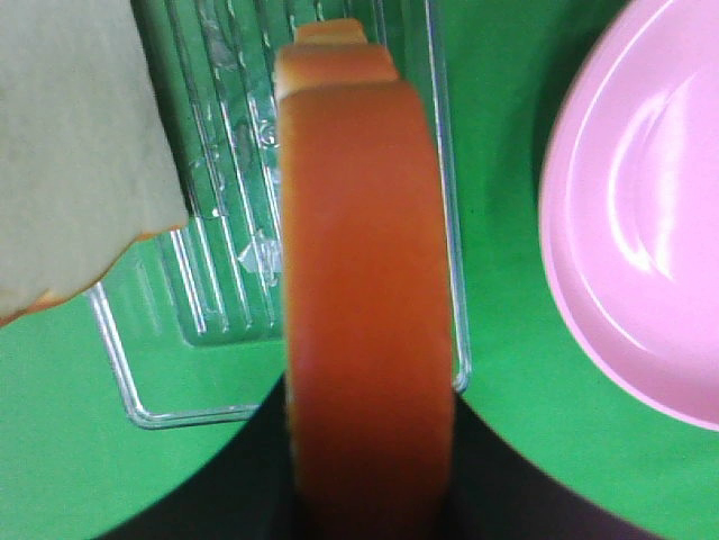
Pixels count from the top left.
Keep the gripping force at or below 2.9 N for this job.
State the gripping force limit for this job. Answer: 2.9 N
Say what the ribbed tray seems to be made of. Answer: It seems to be made of clear plastic.
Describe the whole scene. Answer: A green surface holds a see-through ribbed tray, with a round pink dish on the right. A pale, flat piece with a brownish edge, resembling a slice of bread, is on the left. An orange-brown gripper part reaches up through the middle of the view.
Camera-to-crust seen at 79,169 range? Use m. Answer: Around 0.165 m.
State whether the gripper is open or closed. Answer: It isn't clear from this view whether the gripper is open or closed.
